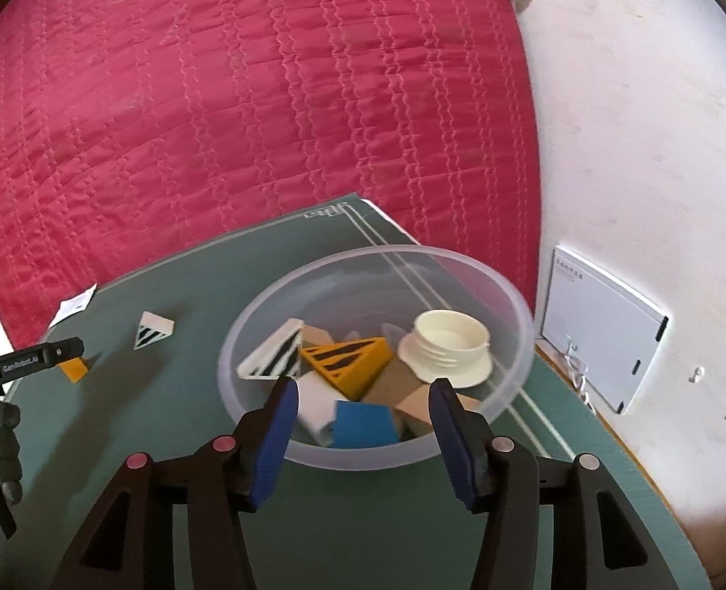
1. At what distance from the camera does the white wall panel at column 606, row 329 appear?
60.6 centimeters
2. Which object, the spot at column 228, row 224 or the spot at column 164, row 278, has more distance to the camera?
the spot at column 228, row 224
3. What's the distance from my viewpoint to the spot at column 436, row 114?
57.5 centimeters
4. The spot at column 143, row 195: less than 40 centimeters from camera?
nope
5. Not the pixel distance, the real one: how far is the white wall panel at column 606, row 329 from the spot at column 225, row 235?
92.3 centimeters
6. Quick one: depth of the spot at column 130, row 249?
54.0 centimeters
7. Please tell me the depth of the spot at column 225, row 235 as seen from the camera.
58.2 centimeters
